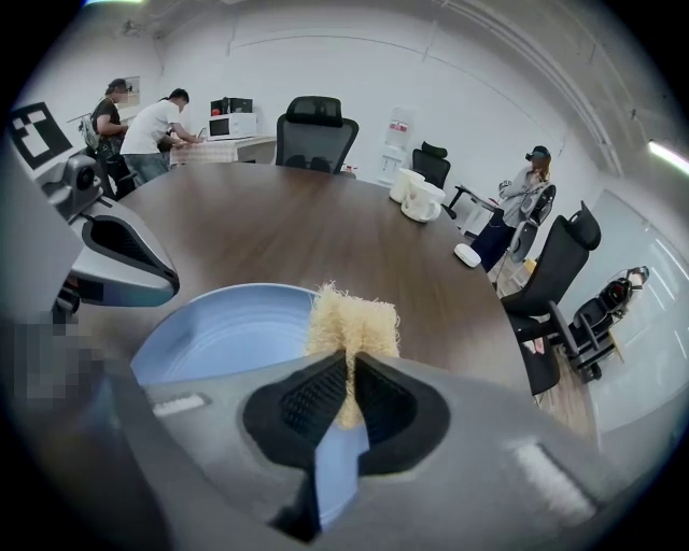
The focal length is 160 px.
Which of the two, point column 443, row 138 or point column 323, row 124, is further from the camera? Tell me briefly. Farther: point column 443, row 138
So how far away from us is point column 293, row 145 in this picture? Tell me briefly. Close to 92.4 centimetres.
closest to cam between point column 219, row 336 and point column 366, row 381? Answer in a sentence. Point column 366, row 381 is closer to the camera.
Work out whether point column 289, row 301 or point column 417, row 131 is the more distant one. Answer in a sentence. It's point column 417, row 131.
